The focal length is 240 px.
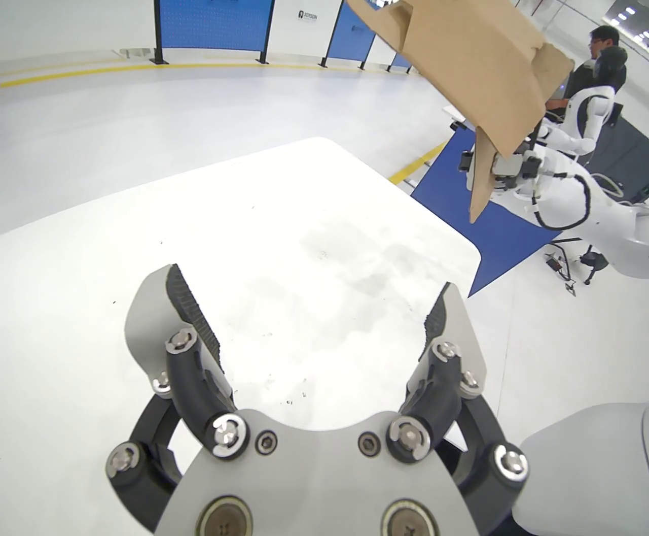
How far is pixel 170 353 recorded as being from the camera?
0.081 m

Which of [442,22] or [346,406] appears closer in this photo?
[442,22]

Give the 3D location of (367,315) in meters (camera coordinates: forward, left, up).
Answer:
(0.412, -0.087, -0.070)

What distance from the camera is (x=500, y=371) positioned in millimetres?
1357

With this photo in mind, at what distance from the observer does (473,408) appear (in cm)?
8.1

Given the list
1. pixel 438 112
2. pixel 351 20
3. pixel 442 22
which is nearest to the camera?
pixel 442 22

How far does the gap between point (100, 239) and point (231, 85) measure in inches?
114.26

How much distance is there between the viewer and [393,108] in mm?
3748

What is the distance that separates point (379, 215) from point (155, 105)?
2.187m

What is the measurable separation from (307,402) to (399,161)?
9.424ft

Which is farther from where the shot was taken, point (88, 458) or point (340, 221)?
point (340, 221)

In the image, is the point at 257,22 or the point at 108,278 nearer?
the point at 108,278

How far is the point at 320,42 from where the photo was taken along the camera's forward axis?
3.528 metres

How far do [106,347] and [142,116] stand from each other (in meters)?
2.123

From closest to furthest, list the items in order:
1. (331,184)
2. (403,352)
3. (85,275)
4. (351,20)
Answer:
(85,275)
(403,352)
(331,184)
(351,20)

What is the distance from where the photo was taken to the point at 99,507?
0.187 meters

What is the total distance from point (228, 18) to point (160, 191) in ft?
10.993

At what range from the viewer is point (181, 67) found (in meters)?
2.337

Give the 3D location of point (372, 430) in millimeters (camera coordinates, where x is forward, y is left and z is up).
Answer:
(61, -14, -40)

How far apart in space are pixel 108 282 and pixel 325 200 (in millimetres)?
434

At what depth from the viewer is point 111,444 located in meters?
0.218

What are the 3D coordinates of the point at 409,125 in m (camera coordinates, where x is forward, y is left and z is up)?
(3.499, -1.388, 2.205)

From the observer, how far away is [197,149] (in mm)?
1636
